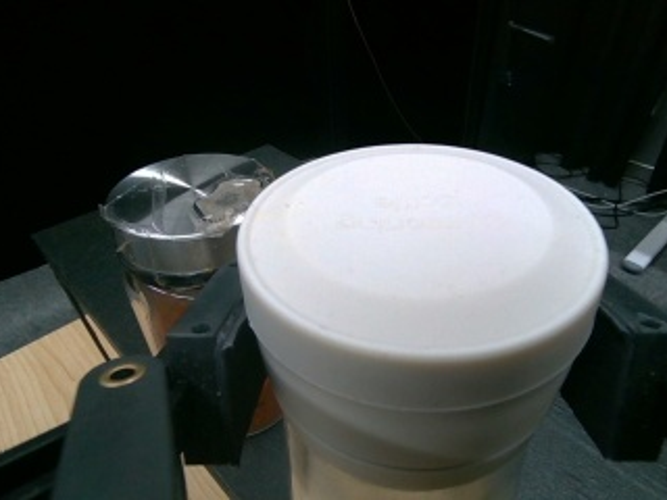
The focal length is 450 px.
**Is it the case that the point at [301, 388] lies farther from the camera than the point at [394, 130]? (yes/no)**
no

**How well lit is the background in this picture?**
The background is very dark, with much of it almost black.

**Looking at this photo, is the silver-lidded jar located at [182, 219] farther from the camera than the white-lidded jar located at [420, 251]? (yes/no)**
yes

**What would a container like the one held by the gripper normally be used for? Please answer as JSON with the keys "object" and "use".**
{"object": "jar with a white lid", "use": "storing things such as dry food or powder"}

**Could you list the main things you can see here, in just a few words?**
Two lidded jars, black gripper jaws, cables

